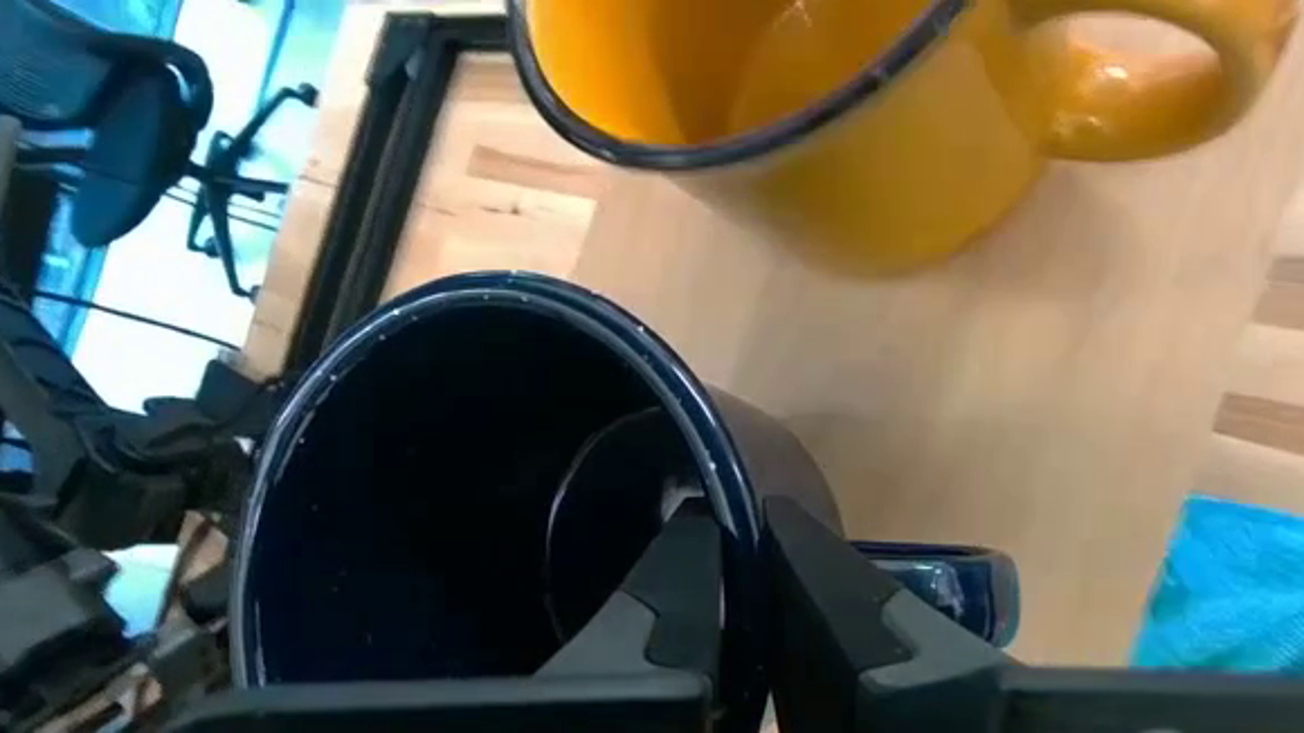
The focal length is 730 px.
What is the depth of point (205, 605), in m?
0.386
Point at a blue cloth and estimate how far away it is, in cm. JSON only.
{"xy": [1269, 585], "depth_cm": 25.1}
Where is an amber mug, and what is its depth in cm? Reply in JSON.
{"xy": [857, 120], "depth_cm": 12.2}
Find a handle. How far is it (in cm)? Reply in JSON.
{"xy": [1143, 104], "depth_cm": 14.8}
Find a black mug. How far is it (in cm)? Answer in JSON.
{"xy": [428, 563], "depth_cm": 14.8}
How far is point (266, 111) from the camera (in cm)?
231.2
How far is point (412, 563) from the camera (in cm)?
14.6
